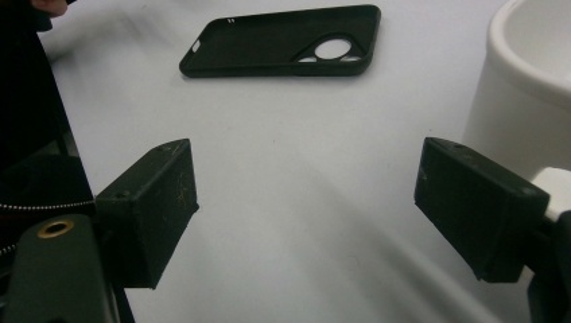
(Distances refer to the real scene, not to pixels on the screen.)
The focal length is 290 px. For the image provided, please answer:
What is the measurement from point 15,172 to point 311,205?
24.5 centimetres

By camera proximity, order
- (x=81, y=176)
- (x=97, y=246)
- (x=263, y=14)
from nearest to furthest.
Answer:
(x=97, y=246) → (x=81, y=176) → (x=263, y=14)

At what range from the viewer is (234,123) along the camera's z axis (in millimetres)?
212

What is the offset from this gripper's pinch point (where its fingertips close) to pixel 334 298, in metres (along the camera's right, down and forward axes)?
(0.013, 0.054, 0.017)

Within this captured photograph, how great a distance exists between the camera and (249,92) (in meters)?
0.23

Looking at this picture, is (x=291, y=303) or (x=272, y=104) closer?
(x=291, y=303)

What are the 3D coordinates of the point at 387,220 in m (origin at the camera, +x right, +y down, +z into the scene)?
(0.050, 0.029, 0.144)

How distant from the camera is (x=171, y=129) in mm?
226

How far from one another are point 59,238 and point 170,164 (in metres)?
0.03

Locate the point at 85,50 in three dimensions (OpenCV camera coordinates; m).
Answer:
(-0.243, -0.135, 0.354)

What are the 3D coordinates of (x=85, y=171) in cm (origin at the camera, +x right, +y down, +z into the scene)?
(-15.3, 0.8, 22.3)

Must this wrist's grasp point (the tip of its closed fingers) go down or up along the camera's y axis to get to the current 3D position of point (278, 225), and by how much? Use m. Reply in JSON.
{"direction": "down", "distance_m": 0.028}

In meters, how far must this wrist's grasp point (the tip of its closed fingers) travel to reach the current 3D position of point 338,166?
0.06

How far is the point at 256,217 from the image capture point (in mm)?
164

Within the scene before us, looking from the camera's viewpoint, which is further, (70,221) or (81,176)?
(81,176)

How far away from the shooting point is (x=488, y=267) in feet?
0.23

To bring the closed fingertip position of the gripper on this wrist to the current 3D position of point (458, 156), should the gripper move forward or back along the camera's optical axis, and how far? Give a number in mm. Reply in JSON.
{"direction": "back", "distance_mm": 31}

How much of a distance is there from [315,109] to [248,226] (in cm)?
9.1

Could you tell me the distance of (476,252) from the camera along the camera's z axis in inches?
2.89

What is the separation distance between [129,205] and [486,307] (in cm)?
13.2

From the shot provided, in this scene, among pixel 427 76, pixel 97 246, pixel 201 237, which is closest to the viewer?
pixel 97 246

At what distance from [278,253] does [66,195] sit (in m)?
0.18

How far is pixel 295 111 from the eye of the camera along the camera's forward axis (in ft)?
0.67

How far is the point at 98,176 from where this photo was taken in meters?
0.21

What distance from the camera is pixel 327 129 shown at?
18.7 centimetres

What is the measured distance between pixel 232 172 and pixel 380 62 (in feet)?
0.43

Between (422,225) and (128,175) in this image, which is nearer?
(128,175)
